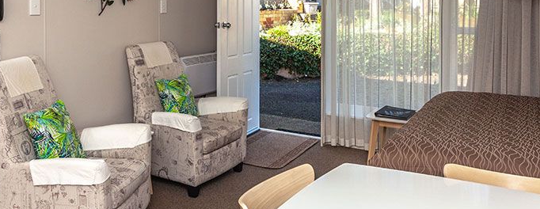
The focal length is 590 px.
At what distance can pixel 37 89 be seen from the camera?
3.28 m

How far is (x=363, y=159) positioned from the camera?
5384 mm

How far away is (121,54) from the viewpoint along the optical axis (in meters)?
4.44

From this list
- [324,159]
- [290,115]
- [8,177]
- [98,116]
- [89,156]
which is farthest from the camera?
[290,115]

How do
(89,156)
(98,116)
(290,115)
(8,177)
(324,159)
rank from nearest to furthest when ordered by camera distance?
(8,177), (89,156), (98,116), (324,159), (290,115)

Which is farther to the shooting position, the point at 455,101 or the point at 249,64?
the point at 249,64

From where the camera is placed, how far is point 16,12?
137 inches

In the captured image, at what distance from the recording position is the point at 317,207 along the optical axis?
170 centimetres

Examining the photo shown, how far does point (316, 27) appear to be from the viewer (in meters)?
10.3

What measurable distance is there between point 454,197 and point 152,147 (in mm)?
2849

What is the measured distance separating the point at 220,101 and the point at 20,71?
6.18 feet

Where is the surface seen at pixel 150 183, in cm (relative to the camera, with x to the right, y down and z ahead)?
(-76, 50, 372)

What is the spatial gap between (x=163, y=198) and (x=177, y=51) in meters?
1.60

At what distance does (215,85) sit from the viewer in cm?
589

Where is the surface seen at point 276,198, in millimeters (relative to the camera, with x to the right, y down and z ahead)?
(21, 304, 1917)

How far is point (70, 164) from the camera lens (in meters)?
2.78

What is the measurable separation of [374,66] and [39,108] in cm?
326

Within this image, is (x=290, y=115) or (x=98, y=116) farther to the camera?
(x=290, y=115)

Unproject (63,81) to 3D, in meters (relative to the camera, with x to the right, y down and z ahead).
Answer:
(-1.39, -0.15, 3.90)

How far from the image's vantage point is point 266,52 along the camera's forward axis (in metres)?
10.5

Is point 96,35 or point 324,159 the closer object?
point 96,35

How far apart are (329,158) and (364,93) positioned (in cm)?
75

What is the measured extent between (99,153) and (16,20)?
3.10 ft
